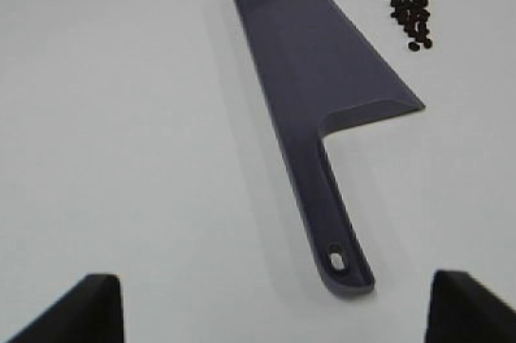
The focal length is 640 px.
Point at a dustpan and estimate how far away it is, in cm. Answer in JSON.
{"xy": [317, 87], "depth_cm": 52.0}
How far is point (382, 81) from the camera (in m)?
0.517
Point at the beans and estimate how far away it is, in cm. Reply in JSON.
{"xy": [410, 5], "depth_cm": 58.8}
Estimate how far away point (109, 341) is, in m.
0.111
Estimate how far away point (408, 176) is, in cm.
46.1
